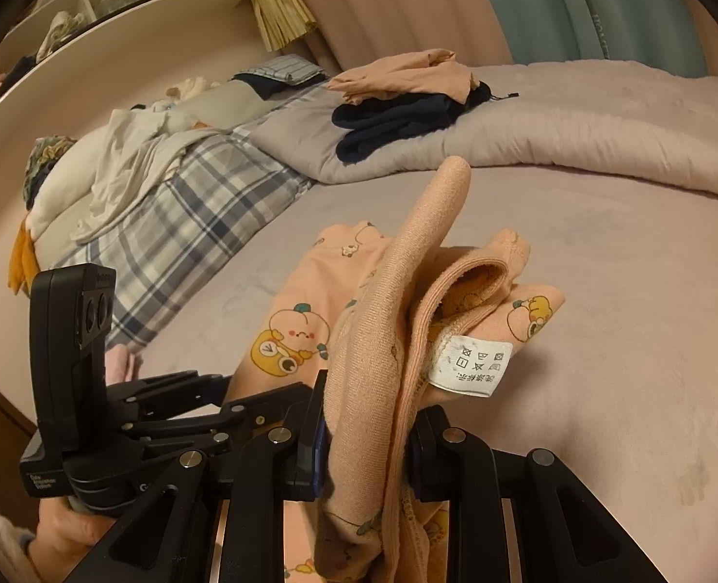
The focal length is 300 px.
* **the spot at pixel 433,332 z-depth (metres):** 0.102
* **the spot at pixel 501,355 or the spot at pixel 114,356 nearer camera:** spot at pixel 501,355
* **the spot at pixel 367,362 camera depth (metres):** 0.079
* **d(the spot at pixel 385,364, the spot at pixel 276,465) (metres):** 0.041
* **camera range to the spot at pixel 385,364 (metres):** 0.079
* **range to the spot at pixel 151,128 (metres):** 0.641
